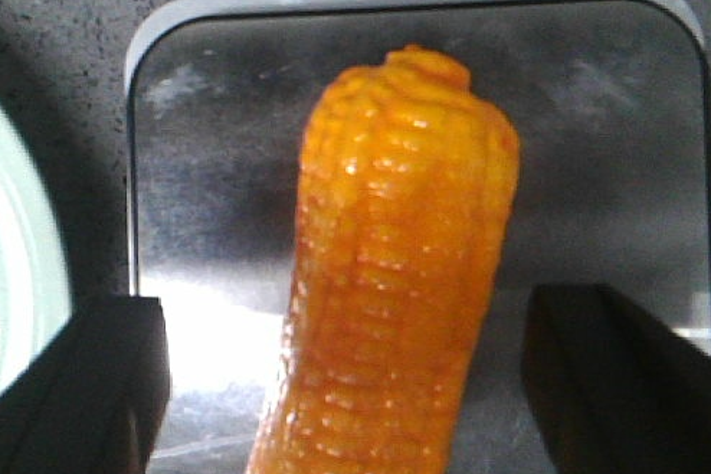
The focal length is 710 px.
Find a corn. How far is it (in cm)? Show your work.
Pixel: (409, 166)
Edges: (294, 273), (487, 307)
Apparent size = √((487 − 294)² + (307 − 273)²) = 196 px
True size ≈ 3.7 cm
Depth = focal length × true size / apparent size = 710 × 3.7 / 196 = 13.4 cm
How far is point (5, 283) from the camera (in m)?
0.198
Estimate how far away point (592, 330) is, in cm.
10.7
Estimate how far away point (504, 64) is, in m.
0.168
